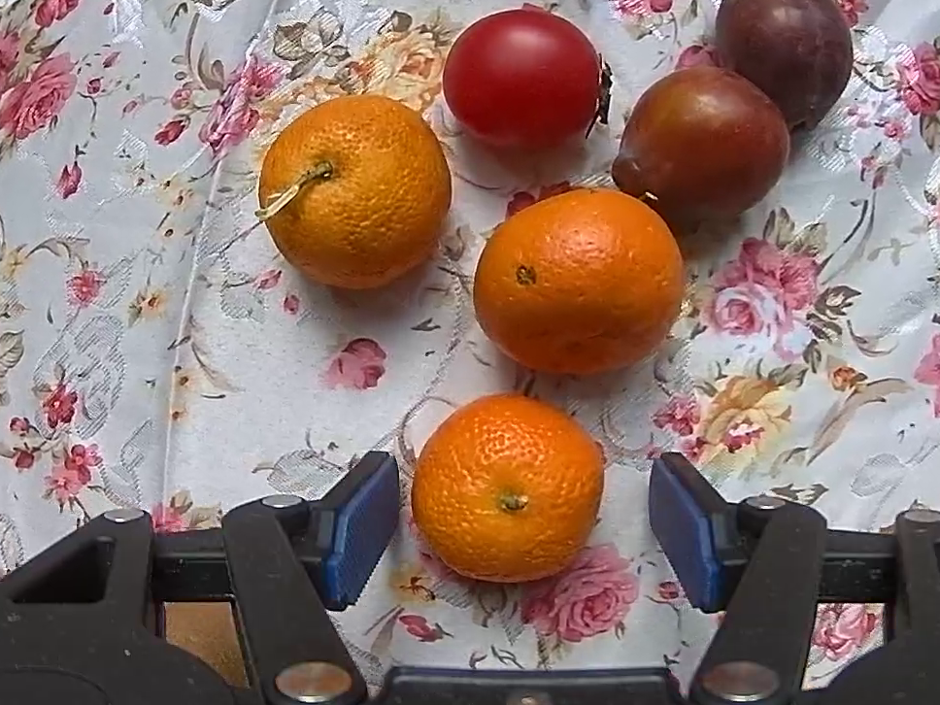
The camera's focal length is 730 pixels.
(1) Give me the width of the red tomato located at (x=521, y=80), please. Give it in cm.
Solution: 3.6 centimetres
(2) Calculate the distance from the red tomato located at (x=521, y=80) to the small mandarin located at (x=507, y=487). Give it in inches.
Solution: 3.3 inches
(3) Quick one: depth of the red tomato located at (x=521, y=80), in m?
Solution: 0.149 metres
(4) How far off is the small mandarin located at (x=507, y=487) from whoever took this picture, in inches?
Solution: 5.3 inches
